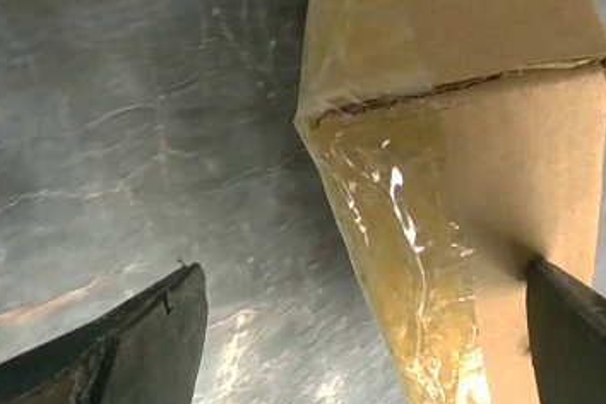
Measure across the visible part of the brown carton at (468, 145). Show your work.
Real size ≈ 5.7 cm
Endpoints: (302, 134), (603, 155)
Apparent size = sqrt((603 - 302)^2 + (155 - 134)^2) = 302 px
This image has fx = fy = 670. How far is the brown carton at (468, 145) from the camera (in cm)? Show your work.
Depth = focal length * real size / apparent size = 670 * 5.7 / 302 = 12.6 cm
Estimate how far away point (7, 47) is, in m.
0.13
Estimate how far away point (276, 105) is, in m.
0.19
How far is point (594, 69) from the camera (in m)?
0.12
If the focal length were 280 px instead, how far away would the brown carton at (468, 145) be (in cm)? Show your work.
Depth = focal length * real size / apparent size = 280 * 5.7 / 302 = 5.3 cm
